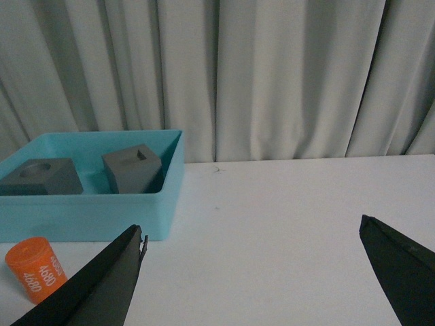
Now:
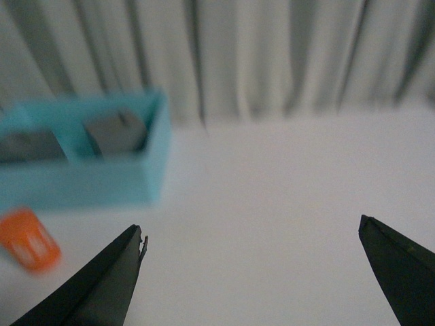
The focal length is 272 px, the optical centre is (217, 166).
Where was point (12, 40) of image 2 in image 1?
[49, 77]
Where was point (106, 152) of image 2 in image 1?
[121, 185]
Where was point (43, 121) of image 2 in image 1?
[64, 151]
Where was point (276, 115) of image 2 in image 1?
[288, 159]
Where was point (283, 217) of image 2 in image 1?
[291, 265]
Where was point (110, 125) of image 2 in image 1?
[128, 159]
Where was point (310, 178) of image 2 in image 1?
[319, 226]
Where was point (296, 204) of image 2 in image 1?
[304, 252]
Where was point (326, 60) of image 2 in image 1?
[337, 112]
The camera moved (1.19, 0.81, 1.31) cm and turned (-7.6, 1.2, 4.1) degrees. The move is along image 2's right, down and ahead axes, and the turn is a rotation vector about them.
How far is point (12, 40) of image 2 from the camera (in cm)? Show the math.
Same point in image 1: (49, 77)
Lens distortion: small
With the camera's turn undone = (49, 77) rotated by (7.6, -1.2, -4.1) degrees = (24, 47)
Shift in x = 24 - 12 = 12 px
Pixels from centre = 24 - 217 = -193 px
Depth = (focal length · move right - pixels from centre · move ahead) / shift = (272 · 1.19 - (-193) · 1.31) / 12 = (323.68 - (-252.83)) / 12 = 576.51 / 12 = 48.0 cm
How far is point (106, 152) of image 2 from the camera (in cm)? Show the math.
Same point in image 1: (121, 185)
Lens distortion: small
With the camera's turn undone = (121, 185) rotated by (7.6, -1.2, -4.1) degrees = (115, 156)
Shift in x = 115 - 106 = 9 px, too small to triangulate
Estimated depth ≈ 46.2 cm
